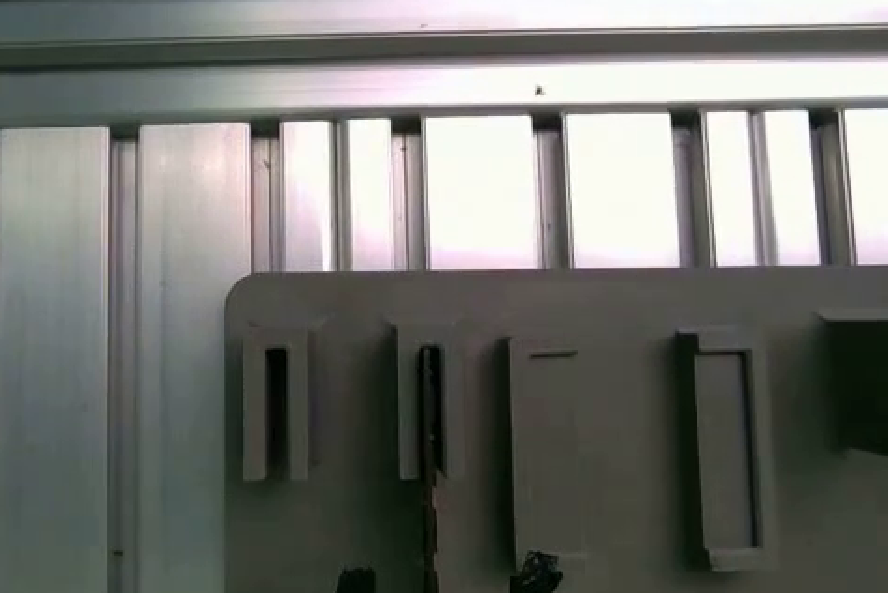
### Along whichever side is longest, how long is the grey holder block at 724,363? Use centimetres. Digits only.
6.0

